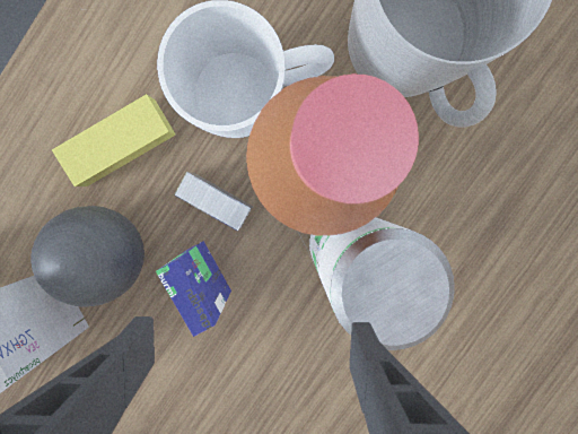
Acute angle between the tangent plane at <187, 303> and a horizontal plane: 0 degrees
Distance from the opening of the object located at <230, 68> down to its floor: 6 cm
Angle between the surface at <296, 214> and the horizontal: 66 degrees
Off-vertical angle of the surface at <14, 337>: 0 degrees
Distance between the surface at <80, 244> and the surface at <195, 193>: 8 cm
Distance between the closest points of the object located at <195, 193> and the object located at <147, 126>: 3 cm
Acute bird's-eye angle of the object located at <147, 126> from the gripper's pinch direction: 31 degrees
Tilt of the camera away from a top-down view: 5 degrees
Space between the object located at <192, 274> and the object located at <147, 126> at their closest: 8 cm
